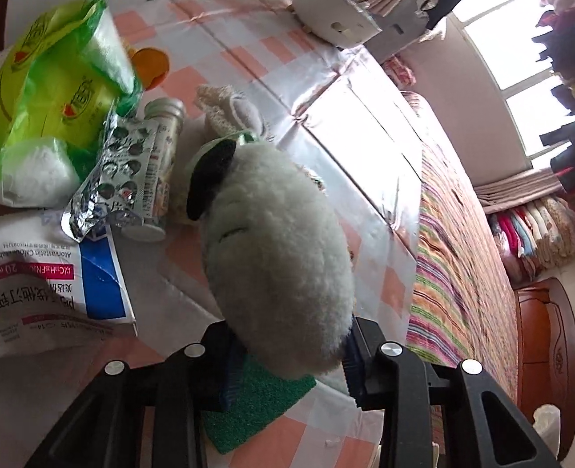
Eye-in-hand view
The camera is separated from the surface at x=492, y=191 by 226.3 centimeters.
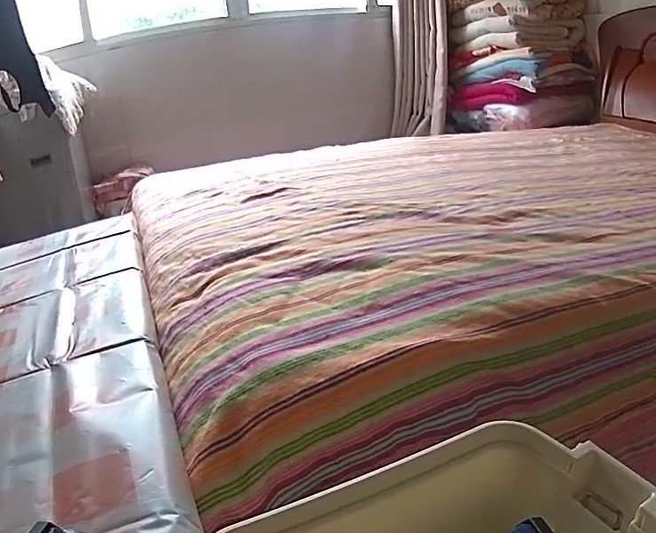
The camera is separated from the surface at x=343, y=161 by 134.0 centimeters.
